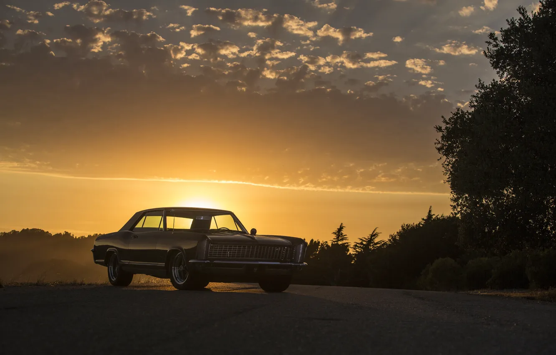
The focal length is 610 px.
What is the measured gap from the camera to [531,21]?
2022cm

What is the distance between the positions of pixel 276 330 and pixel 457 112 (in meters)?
18.0

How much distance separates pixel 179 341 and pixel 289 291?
309 inches

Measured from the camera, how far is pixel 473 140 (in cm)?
1941

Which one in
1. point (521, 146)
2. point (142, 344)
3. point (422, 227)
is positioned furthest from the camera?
point (422, 227)

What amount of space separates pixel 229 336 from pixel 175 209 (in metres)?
7.26

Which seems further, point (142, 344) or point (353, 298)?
point (353, 298)

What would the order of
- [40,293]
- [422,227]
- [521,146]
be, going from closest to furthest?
1. [40,293]
2. [521,146]
3. [422,227]

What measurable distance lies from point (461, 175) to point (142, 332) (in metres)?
15.4

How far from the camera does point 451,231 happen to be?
6266cm

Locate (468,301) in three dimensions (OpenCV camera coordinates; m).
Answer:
(3.56, 2.32, 11.41)

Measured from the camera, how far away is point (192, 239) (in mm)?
11180

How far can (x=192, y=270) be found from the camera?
11.0 m

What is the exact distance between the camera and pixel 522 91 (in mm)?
18906

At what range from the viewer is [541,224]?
19.1 meters

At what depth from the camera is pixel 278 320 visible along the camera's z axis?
21.9 feet

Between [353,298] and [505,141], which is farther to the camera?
[505,141]

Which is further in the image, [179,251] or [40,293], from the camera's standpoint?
[179,251]

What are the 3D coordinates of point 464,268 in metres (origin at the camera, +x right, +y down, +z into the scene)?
(14.74, 7.20, 48.09)

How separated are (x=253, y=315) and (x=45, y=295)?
3.57 meters

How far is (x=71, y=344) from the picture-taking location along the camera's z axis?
4789mm

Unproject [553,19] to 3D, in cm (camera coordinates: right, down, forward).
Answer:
(893, -511, 1975)

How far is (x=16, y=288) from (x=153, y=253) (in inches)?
99.8
